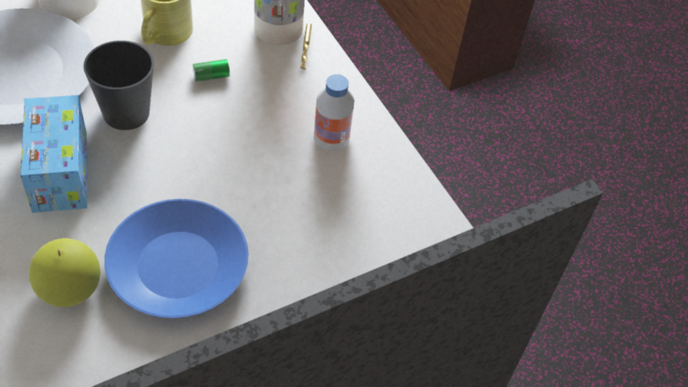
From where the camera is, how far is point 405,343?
38.97 inches

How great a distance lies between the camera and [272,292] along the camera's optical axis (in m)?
1.12

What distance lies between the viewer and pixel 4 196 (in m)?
1.18

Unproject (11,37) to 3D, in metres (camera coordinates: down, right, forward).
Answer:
(-0.229, -0.487, 1.343)

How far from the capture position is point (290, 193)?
1.22 meters

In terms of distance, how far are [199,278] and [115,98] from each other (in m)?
0.27

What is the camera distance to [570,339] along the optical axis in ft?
7.13

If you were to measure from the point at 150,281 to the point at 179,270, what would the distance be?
0.123ft

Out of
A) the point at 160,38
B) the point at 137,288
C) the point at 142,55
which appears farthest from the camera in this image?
the point at 160,38

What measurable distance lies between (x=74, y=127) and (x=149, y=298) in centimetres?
24.3

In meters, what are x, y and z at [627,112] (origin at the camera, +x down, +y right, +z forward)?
(-0.233, 0.817, 2.646)

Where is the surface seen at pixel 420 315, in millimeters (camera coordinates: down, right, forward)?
(127, 79, 953)

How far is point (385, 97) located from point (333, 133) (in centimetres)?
138.8

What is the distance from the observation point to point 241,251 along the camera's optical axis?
1130 mm

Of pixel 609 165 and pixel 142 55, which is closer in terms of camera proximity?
pixel 142 55

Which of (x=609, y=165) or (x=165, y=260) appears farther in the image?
(x=609, y=165)

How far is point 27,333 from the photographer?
1062mm

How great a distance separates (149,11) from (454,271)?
643 millimetres

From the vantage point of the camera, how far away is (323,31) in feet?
4.63

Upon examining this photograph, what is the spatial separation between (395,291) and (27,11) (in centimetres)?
79.5

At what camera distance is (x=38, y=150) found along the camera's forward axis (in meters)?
1.13

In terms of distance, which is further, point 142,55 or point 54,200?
point 142,55

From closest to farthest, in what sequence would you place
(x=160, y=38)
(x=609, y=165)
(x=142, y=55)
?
(x=142, y=55)
(x=160, y=38)
(x=609, y=165)
